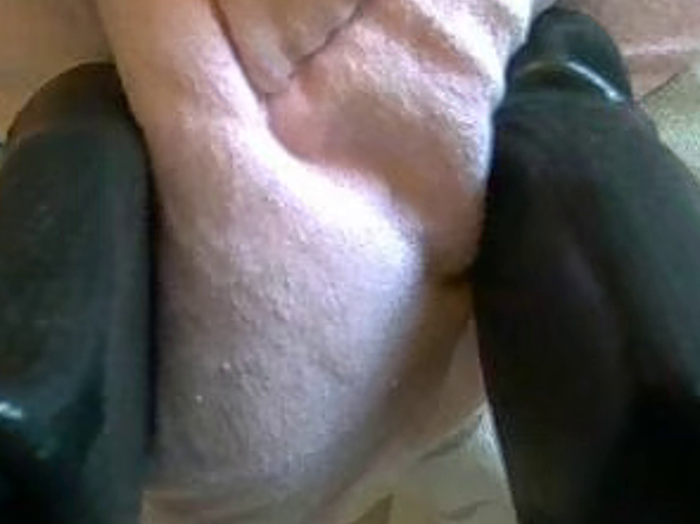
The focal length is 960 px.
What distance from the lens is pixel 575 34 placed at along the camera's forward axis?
80 mm

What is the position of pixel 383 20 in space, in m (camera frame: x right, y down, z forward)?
(0.002, -0.018, 0.069)

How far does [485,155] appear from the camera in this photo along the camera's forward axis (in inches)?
2.88

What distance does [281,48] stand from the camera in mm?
69

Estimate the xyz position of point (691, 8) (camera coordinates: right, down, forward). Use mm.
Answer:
(36, -27, 100)

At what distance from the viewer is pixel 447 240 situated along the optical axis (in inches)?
3.02

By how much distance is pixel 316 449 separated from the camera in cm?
8.0

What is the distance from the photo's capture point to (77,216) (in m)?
0.060

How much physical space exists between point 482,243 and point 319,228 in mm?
15

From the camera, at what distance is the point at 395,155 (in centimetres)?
7.2

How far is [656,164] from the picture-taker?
68 mm

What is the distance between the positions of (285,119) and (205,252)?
0.012 m

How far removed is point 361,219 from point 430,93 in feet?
0.036

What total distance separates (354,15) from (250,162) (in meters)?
0.013

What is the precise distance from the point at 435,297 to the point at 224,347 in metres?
0.019

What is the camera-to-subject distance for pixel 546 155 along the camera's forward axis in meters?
0.070

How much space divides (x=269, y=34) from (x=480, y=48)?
0.016 m

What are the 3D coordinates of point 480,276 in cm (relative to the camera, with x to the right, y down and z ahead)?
(1.1, 0.1, 7.9)
